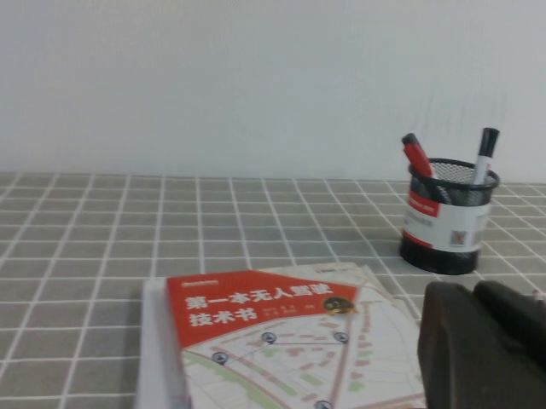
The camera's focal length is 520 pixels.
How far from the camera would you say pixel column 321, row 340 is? 36.6 centimeters
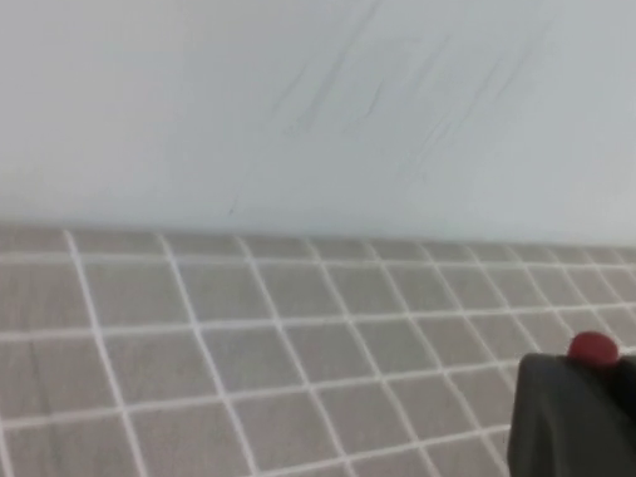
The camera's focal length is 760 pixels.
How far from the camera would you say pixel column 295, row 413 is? 35.2 centimeters
